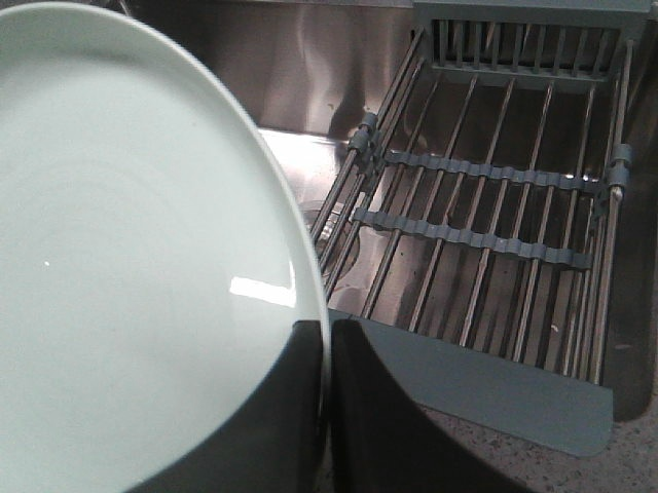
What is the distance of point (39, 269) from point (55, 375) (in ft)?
0.107

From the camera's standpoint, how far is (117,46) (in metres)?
0.144

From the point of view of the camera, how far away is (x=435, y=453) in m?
0.066

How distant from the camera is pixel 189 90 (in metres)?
0.146

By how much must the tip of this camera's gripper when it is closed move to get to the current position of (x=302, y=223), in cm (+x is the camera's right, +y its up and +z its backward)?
(-0.8, 3.2, -1.7)

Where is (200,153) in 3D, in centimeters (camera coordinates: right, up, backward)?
(-3.8, 2.3, -14.7)

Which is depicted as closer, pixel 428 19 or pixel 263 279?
pixel 263 279

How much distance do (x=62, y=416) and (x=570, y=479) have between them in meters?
0.214

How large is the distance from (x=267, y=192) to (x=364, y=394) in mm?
76

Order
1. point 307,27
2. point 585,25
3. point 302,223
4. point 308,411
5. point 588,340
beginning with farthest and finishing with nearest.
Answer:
point 307,27
point 585,25
point 588,340
point 302,223
point 308,411

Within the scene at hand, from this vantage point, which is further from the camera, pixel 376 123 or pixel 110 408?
pixel 376 123

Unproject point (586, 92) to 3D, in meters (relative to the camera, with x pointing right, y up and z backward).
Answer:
(0.222, 0.122, -0.443)

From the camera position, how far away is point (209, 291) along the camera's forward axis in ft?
0.473

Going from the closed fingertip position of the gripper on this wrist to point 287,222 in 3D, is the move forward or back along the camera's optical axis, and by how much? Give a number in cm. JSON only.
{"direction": "forward", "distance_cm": 2.1}

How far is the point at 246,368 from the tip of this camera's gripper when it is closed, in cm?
3.2

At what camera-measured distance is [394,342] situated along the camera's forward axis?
258 mm

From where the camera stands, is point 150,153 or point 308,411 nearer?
point 308,411

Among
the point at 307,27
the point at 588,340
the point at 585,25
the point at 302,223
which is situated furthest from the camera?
the point at 307,27

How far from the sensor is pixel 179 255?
146 mm

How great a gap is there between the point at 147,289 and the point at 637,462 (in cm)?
23.0

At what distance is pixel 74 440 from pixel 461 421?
0.177 m

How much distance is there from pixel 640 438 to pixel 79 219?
25.6 centimetres

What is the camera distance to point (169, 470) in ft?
0.200

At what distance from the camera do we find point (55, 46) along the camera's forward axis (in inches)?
5.89

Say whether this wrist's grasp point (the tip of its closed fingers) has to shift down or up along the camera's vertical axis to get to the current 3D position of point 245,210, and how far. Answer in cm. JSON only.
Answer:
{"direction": "up", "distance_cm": 3.6}

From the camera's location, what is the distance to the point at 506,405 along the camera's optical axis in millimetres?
243

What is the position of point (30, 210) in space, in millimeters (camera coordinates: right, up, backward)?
(-94, 7, -157)
